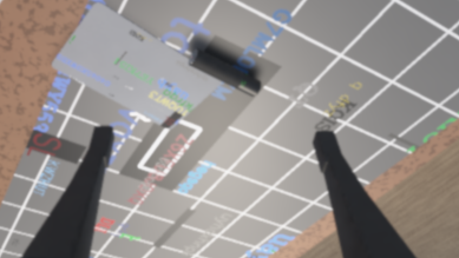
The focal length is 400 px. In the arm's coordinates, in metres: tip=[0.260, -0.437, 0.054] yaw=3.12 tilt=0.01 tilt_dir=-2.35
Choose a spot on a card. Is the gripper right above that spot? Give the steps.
Card: pixel (132, 67)
Where the gripper would land: (208, 39)
Error right in the image ≈ -0.044 m
Error up in the image ≈ -0.020 m
Image right, in the arm's axes = (cos(yaw), sin(yaw)) = (cos(3.12), sin(3.12)) = (-1.000, 0.022)
Image up, in the arm's axes = (-sin(yaw), cos(yaw)) = (-0.022, -1.000)
Move = error right × image right + error up × image up = -0.044 × (-1.000, 0.022) + (-0.020) × (-0.022, -1.000) = (0.044, 0.019) m
New position = tip + move = (0.260, -0.437) + (0.044, 0.019) = (0.304, -0.418) m
Distance to move = √(0.044² + 0.019²) = 0.048 m
Lined up (within 0.02 m)? 0.048 ≥ 0.02, so no
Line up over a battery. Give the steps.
Battery: pixel (224, 72)
Where the gripper would land: (208, 39)
Error right in the image ≈ 0.009 m
Error up in the image ≈ -0.016 m
Image right, in the arm's axes = (cos(yaw), sin(yaw)) = (cos(3.12), sin(3.12)) = (-1.000, 0.022)
Image up, in the arm's axes = (-sin(yaw), cos(yaw)) = (-0.022, -1.000)
Move = error right × image right + error up × image up = 0.009 × (-1.000, 0.022) + (-0.016) × (-0.022, -1.000) = (-0.009, 0.016) m
New position = tip + move = (0.260, -0.437) + (-0.009, 0.016) = (0.251, -0.421) m
Distance to move = √((-0.009)² + 0.016²) = 0.018 m
Lined up before moving (within 0.02 m)? 0.018 < 0.02, so yes
